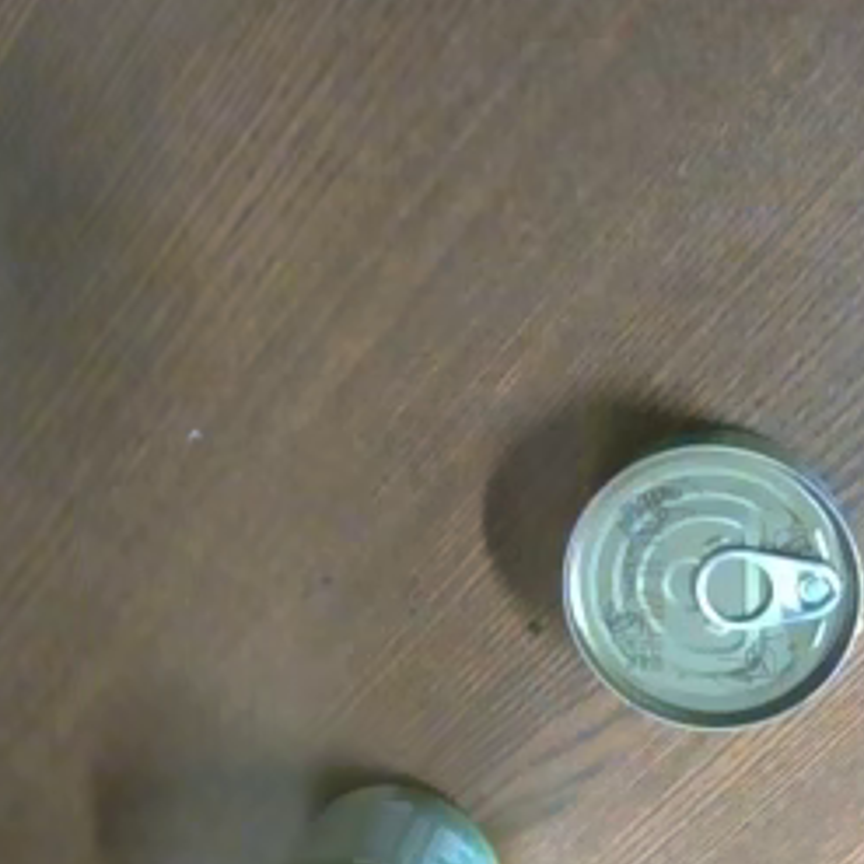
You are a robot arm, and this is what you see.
Input: What's the grasp width for the tin can near (711, 582)?
Output: 0.075 m.
